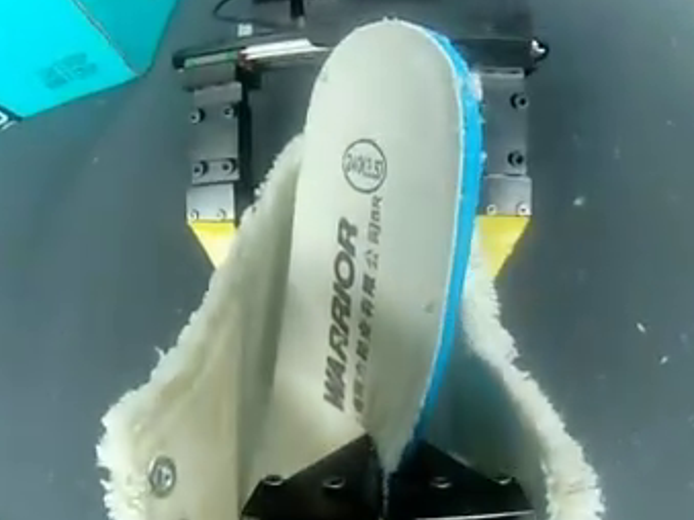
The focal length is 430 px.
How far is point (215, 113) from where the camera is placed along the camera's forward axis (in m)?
0.150

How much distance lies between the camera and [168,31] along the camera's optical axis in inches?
9.47

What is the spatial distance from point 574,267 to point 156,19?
0.920ft

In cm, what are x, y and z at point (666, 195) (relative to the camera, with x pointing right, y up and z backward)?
(15.0, 3.4, -16.3)

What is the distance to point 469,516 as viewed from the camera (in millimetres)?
71

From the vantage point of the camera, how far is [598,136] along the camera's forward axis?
0.578 ft

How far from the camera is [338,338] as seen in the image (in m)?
0.107

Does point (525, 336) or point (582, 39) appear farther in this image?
point (582, 39)

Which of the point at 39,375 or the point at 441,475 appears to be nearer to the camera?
the point at 441,475

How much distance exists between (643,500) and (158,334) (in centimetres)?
23.1

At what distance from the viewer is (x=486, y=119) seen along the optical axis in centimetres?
13.4

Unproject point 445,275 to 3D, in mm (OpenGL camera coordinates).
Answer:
(20, -3, -88)

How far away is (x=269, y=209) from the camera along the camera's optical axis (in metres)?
0.127

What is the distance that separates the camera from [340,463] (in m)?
0.090

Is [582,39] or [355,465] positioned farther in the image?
[582,39]

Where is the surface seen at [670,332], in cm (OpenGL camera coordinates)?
(14.0, -3.0, -14.8)

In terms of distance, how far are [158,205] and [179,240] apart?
2.5 centimetres

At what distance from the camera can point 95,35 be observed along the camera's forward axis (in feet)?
0.619

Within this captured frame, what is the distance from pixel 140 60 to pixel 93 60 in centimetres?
3.1

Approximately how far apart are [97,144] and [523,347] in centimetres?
25.4

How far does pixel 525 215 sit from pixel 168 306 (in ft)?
0.512

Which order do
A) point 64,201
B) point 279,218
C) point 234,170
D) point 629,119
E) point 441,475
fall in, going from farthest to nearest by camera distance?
point 64,201
point 629,119
point 234,170
point 279,218
point 441,475

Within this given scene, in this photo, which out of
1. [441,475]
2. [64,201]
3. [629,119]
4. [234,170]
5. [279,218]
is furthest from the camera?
[64,201]
